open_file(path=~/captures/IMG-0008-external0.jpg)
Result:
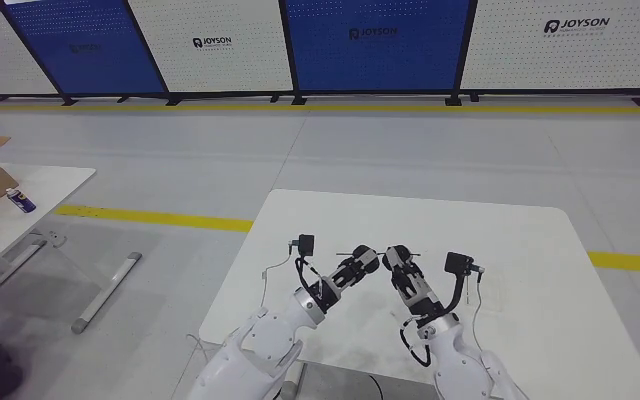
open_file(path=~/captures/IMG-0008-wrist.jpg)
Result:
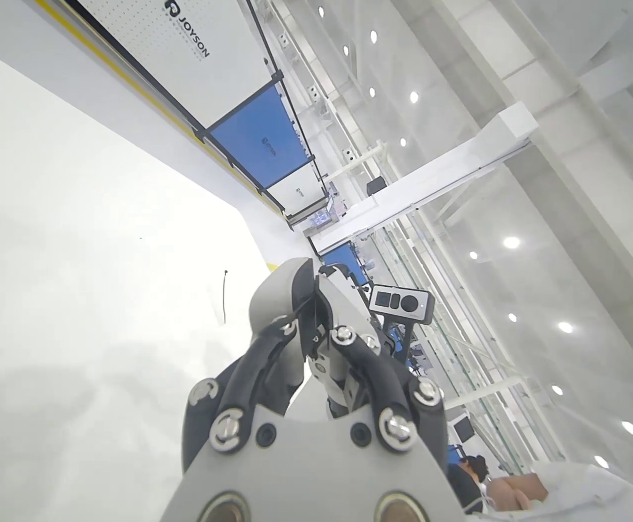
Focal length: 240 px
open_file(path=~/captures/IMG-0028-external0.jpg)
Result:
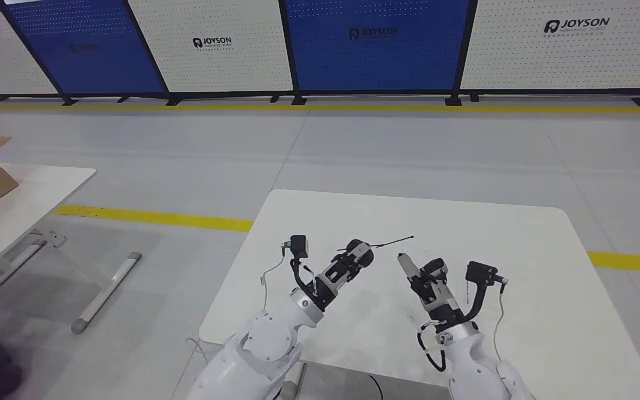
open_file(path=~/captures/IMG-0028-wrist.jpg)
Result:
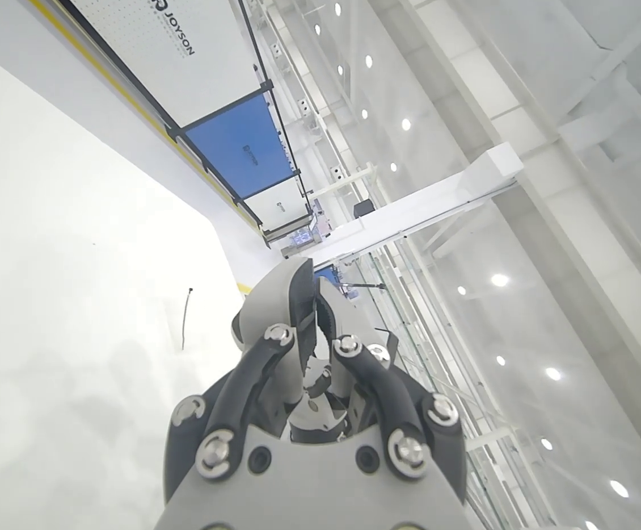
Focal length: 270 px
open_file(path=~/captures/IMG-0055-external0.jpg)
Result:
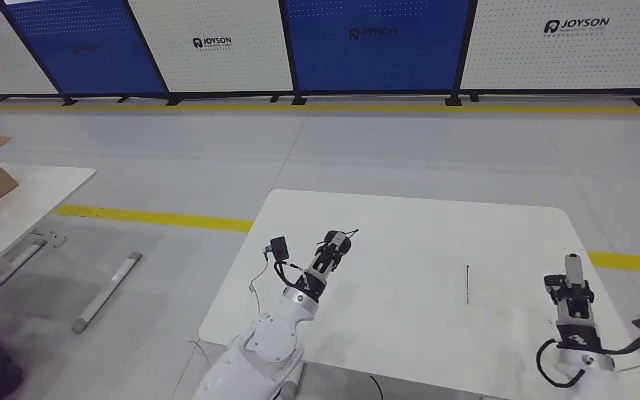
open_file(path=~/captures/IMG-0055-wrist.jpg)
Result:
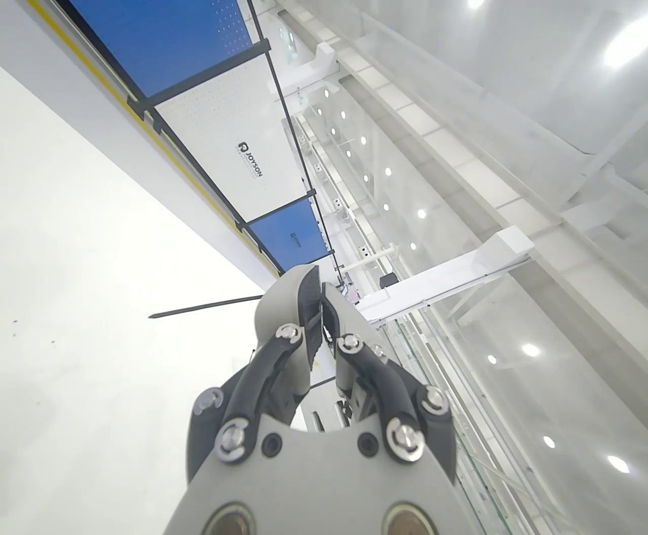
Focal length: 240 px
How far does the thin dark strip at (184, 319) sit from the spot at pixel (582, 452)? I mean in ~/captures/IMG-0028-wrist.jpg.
4.55 m
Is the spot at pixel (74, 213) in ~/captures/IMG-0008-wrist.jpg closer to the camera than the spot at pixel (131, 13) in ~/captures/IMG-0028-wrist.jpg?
yes
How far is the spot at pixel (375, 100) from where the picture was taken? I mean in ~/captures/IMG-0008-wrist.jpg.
4.22 m
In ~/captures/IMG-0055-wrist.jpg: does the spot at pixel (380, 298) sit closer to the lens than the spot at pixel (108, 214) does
no
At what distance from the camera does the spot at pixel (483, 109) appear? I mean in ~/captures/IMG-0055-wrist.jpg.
2.55 m
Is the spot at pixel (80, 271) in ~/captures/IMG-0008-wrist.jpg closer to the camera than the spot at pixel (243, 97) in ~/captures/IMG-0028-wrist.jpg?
yes
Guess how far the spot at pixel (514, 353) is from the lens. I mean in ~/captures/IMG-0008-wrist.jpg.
3.79 m
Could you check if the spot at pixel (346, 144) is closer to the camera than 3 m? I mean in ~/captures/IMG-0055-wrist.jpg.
no
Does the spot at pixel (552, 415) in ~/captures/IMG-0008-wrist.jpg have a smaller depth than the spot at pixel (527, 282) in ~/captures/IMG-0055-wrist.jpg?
no
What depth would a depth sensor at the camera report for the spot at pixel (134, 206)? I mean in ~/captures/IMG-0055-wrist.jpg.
0.37 m
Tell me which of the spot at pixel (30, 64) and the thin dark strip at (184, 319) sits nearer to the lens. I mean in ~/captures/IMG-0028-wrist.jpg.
the thin dark strip at (184, 319)
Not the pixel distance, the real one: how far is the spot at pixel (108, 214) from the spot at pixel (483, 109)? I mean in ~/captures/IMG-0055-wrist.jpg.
3.62 m
